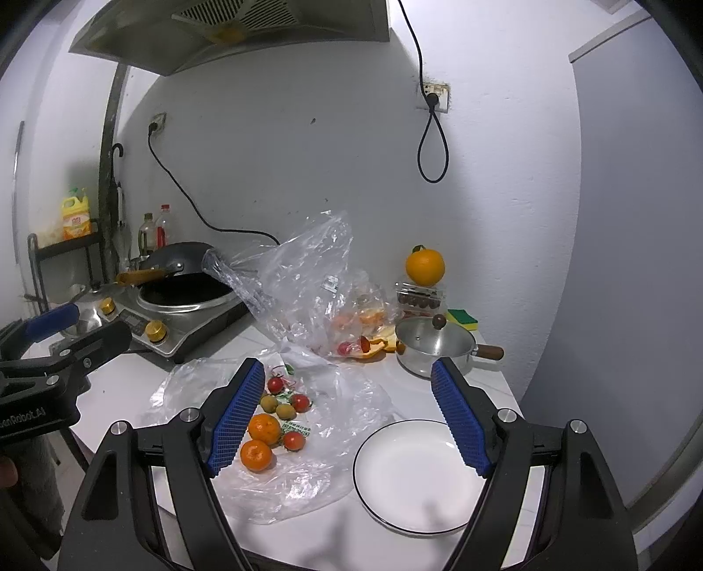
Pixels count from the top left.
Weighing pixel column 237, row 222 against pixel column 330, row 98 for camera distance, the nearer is pixel column 330, row 98.
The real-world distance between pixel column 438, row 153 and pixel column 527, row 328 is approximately 61.1 cm.
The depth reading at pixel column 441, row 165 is 65.1 cm.
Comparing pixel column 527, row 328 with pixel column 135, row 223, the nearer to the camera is pixel column 527, row 328.
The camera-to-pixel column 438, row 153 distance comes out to 64.2 cm.
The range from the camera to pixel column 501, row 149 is 60.1 cm.
